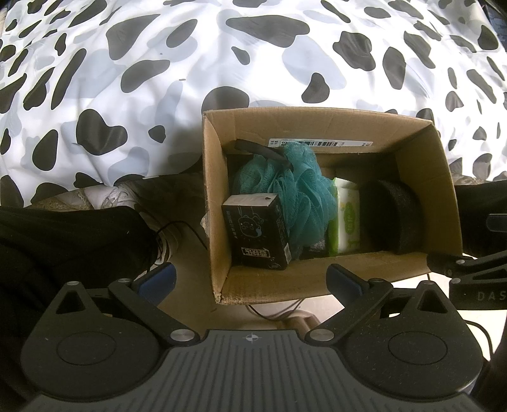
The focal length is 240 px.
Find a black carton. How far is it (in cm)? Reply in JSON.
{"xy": [257, 231], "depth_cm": 20.5}
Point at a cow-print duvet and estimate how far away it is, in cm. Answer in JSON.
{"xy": [158, 63], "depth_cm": 20.8}
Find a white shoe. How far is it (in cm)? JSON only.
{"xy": [111, 200], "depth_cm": 42.8}
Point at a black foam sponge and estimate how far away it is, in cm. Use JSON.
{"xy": [390, 219], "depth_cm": 24.1}
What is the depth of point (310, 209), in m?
0.221
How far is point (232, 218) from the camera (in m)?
0.212
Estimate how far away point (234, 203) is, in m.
0.206
